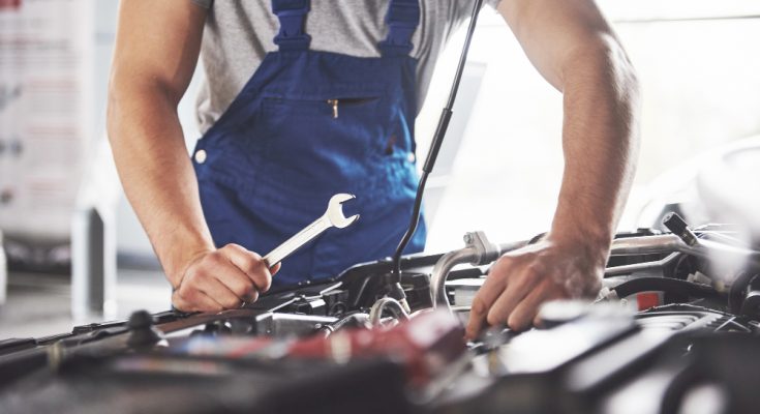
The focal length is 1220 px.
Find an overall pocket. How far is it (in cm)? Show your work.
Location: (324, 137)
Edge pixels: (254, 144), (388, 129)
Apparent span = sqrt((388 - 254)^2 + (144 - 129)^2) = 135 px
Real span: about 19.6 cm
Distance = focal length * real span / apparent span = 1220 * 19.6 / 135 = 177.1 cm
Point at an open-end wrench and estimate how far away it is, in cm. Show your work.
Location: (313, 229)
Edge pixels: (266, 263), (355, 197)
Apparent span = sqrt((355 - 266)^2 + (263 - 197)^2) = 111 px
Real span: about 12.8 cm
Distance = focal length * real span / apparent span = 1220 * 12.8 / 111 = 140.7 cm
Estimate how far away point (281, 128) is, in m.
1.777
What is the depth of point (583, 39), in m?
1.608
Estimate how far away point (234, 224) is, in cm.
177.9
